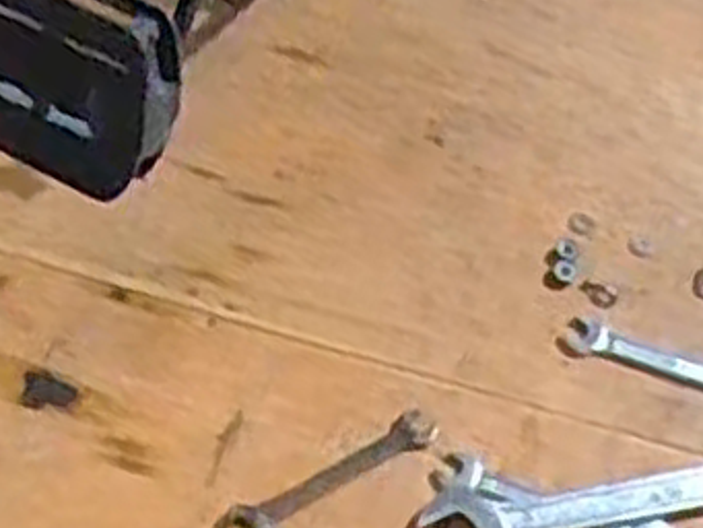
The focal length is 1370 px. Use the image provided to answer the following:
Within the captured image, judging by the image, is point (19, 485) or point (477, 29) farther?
point (477, 29)

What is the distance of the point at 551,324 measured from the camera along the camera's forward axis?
90.9cm

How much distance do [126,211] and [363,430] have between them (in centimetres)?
22.8

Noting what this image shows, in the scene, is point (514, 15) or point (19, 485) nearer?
point (19, 485)

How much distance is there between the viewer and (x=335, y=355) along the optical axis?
891 mm

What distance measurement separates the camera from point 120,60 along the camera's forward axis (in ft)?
1.518

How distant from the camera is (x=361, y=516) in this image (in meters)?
0.829

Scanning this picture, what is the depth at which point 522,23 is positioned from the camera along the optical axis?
1.062 m

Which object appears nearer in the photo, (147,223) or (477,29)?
(147,223)

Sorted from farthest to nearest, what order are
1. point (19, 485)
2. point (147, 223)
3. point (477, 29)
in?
point (477, 29), point (147, 223), point (19, 485)

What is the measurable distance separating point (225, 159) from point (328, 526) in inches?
11.06

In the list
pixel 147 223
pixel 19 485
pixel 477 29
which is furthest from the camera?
pixel 477 29

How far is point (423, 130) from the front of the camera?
995 mm

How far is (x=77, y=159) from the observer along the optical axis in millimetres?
487

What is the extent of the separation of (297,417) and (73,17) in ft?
1.466

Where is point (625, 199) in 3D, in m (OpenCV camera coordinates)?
(0.194, -0.046, 0.969)

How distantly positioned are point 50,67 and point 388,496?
435 millimetres

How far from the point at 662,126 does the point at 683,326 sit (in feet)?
0.578

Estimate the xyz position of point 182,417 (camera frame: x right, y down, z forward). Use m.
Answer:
(-0.106, 0.097, 0.867)

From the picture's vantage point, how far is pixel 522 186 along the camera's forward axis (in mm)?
980

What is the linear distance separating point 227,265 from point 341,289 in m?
0.078

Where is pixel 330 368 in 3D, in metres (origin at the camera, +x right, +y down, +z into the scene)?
(-0.013, 0.067, 0.887)

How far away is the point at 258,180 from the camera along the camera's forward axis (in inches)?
38.04
